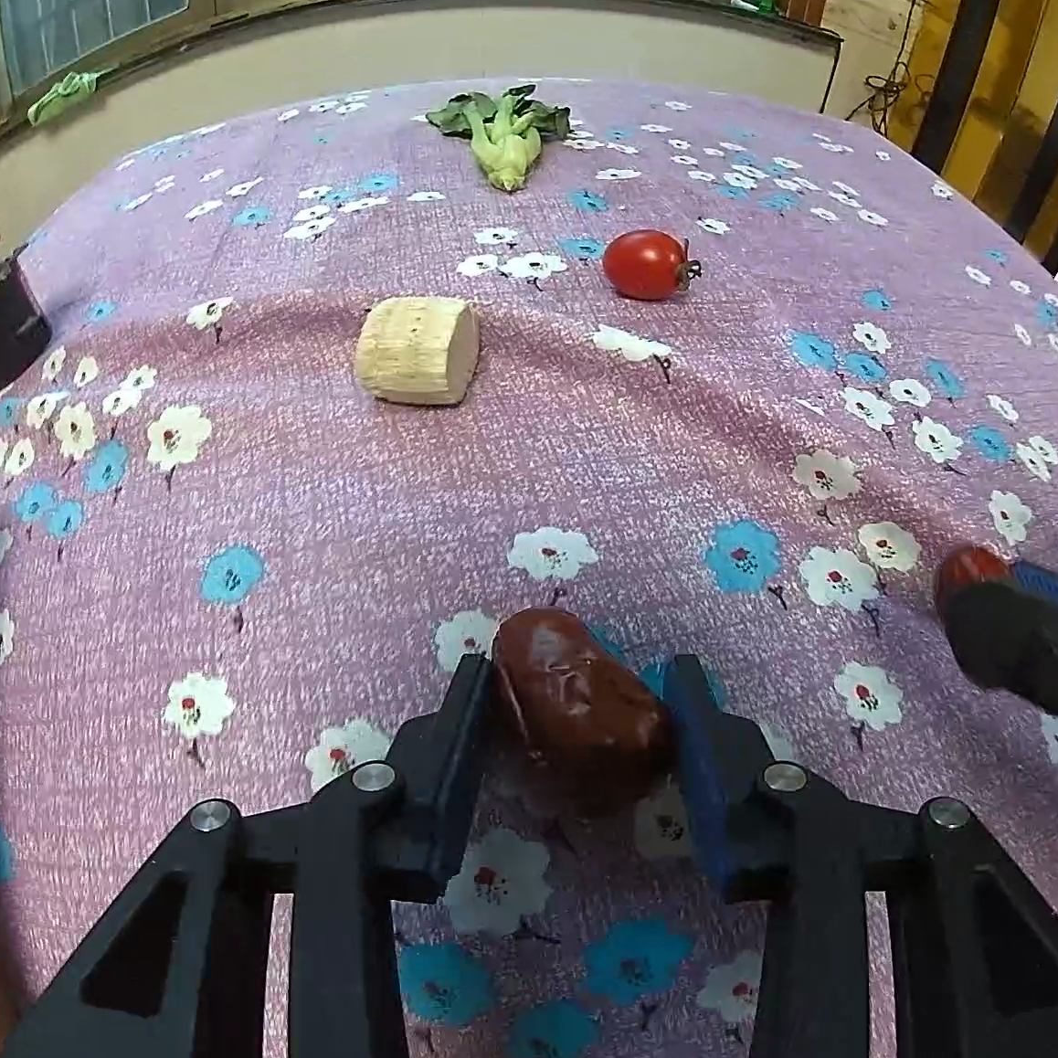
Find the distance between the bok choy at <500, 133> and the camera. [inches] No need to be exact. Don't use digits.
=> Eleven inches.
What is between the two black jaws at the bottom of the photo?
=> A shiny, dark reddish-brown oblong item
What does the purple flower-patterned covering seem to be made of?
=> Woven fabric
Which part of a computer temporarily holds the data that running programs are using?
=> RAM (main memory)
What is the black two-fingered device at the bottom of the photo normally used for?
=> It is used for gripping and picking up objects.
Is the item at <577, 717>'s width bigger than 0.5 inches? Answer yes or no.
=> Yes.
